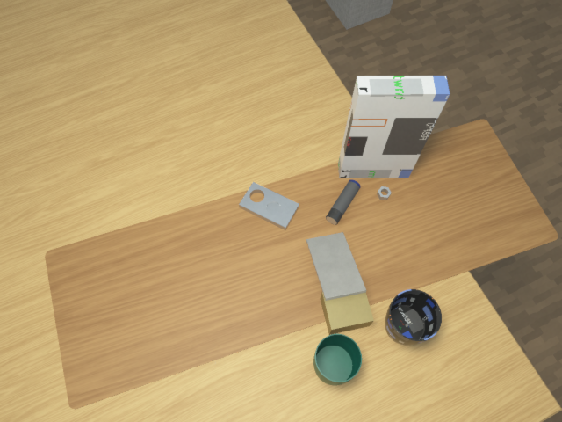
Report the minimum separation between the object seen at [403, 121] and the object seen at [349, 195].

0.9 cm

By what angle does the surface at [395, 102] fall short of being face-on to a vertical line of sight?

90 deg

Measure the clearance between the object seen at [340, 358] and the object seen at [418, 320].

4.5 cm

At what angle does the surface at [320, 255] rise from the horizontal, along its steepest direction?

21 deg

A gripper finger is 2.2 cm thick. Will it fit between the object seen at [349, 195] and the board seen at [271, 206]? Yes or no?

Yes

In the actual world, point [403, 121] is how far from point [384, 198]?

13.4 cm

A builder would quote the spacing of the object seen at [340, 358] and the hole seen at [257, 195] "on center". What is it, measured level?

23.8 cm

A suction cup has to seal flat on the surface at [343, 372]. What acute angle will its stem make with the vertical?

1 deg

